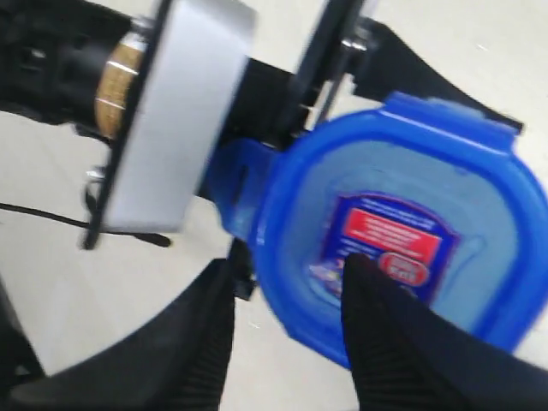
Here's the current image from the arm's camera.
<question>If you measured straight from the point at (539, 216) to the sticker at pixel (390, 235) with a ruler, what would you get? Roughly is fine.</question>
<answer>4 cm</answer>
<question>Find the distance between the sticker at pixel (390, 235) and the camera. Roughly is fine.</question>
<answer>13 cm</answer>
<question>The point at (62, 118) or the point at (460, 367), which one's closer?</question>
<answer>The point at (460, 367)</answer>
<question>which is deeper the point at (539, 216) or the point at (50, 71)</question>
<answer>The point at (50, 71)</answer>
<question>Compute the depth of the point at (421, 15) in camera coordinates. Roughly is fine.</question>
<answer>30 cm</answer>
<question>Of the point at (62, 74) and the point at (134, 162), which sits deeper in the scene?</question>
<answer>The point at (62, 74)</answer>
